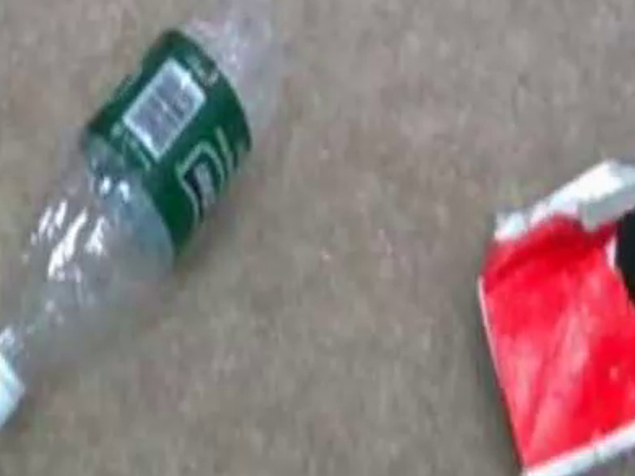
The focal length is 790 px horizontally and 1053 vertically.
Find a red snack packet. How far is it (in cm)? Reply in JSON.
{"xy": [582, 379], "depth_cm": 32.3}
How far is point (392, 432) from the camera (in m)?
0.338
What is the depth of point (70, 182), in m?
0.330
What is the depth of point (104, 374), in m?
0.349
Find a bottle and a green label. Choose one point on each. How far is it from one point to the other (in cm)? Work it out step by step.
Bottle: pixel (150, 168), depth ≈ 32.5 cm
Green label: pixel (176, 124), depth ≈ 33.1 cm
Gap across the image ≈ 1.7 cm
Depth gap = 33.1 - 32.5 = 0.6 cm
Total distance = √(gap across the image² + depth gap²) = √(1.7² + 0.6²) = 1.8 cm
